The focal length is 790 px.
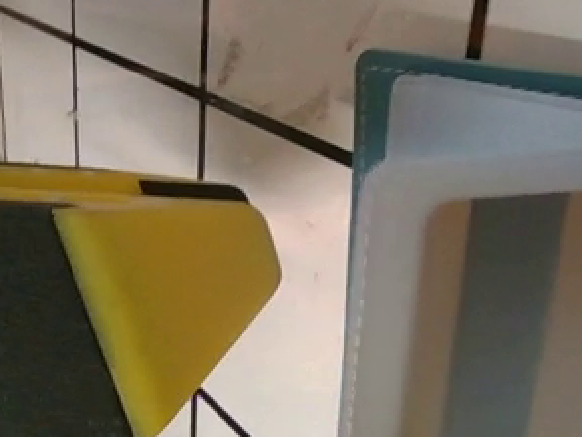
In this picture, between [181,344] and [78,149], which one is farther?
[78,149]

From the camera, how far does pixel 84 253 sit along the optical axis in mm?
105

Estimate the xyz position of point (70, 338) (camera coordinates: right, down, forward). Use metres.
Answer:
(-0.030, 0.016, 0.106)

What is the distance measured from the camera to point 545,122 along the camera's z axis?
0.433ft

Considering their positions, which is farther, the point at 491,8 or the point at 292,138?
the point at 292,138

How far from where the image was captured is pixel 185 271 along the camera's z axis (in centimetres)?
11.7

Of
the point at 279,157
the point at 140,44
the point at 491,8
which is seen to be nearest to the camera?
the point at 491,8

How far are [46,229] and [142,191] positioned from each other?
0.152 ft

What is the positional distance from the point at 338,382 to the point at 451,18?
0.312 feet

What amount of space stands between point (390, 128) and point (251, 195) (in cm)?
6.3

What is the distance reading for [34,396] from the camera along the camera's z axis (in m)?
0.10

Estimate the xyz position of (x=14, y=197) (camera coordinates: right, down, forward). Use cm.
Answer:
(-3.9, -0.3, 11.2)

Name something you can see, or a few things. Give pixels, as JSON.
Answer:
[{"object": "clear pocket", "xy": [366, 356]}]

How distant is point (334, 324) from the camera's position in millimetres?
196

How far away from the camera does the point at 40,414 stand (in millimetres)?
106

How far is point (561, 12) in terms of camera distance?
0.428ft

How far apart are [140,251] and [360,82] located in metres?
0.08

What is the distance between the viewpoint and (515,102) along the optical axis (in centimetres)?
13.7
